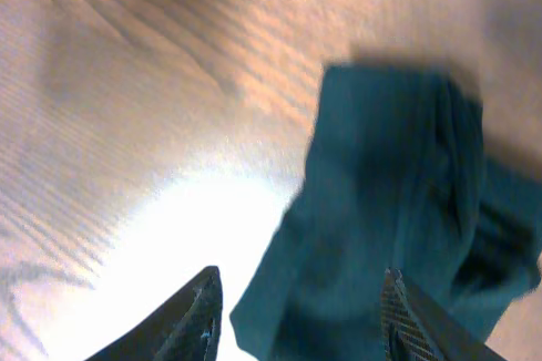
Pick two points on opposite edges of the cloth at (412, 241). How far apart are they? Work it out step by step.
Actual size ≈ 17.2 cm
Edges: (296, 196), (533, 288)
Size in pixels = √((533 − 296)² + (288 − 196)²) = 254 px
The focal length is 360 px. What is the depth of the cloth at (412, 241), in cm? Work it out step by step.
Depth = focal length × actual size / size in pixels = 360 × 17.2 / 254 = 24.4 cm
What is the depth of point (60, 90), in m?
0.291
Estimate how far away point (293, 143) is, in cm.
27.4
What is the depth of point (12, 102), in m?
0.294
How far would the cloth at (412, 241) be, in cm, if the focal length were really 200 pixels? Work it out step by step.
Depth = focal length × actual size / size in pixels = 200 × 17.2 / 254 = 13.5 cm
